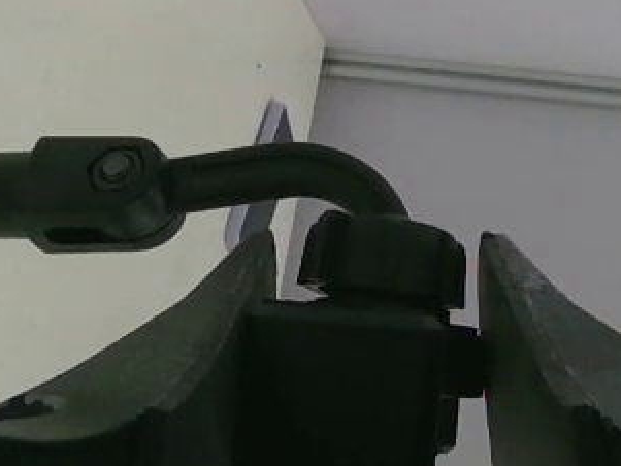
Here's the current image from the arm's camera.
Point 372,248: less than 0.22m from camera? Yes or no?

Yes

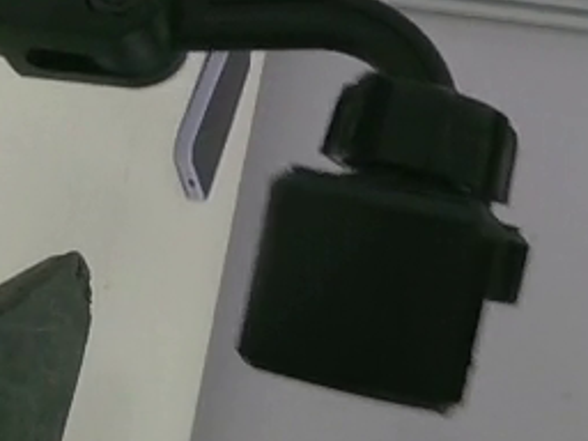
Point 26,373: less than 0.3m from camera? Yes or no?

Yes

